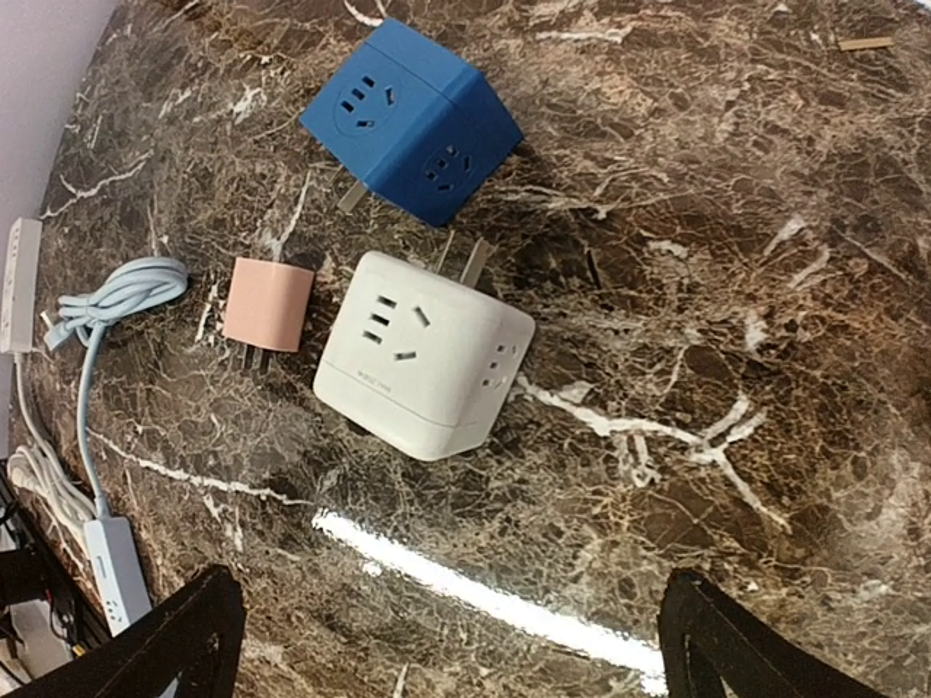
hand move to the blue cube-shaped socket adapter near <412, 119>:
left: 1.5 centimeters, up: 9.0 centimeters, forward: 11.8 centimeters
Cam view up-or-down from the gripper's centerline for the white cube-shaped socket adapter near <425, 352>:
up
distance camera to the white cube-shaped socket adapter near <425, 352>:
15.6 centimeters
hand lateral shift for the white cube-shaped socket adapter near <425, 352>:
left: 0.9 centimeters
